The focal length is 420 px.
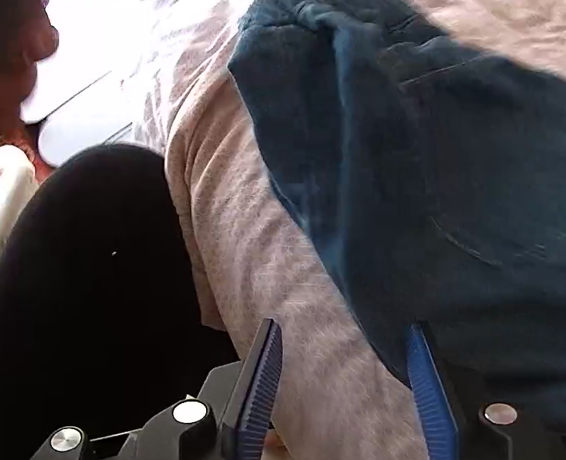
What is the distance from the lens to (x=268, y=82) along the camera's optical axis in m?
0.15

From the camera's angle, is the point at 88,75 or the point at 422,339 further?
the point at 88,75

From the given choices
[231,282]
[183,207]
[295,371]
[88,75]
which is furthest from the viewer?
[88,75]

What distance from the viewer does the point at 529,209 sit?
0.13 meters

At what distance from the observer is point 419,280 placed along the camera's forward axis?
0.430 ft

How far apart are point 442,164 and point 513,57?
15.9 cm

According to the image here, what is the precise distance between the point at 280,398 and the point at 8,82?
0.18m

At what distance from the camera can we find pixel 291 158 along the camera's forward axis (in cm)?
15.3

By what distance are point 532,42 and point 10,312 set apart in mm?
393

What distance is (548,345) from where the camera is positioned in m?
0.11

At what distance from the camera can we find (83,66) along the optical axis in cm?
114.3

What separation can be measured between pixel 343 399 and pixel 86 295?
0.556 feet

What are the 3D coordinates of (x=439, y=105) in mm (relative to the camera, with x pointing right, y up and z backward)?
(61, 50, -154)

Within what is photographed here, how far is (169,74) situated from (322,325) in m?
0.26

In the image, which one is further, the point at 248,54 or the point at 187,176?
the point at 187,176

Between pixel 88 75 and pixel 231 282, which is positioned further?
pixel 88 75

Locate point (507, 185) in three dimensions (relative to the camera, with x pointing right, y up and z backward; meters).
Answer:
(0.082, 0.017, -0.139)

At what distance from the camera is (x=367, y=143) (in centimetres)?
13.9

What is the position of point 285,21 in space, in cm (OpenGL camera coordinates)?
(-0.1, 8.4, -15.6)

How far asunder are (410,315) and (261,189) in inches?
5.06

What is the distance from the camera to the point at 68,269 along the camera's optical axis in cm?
23.9

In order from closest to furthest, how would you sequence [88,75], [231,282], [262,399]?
[262,399] < [231,282] < [88,75]

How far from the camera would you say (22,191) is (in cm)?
45.5
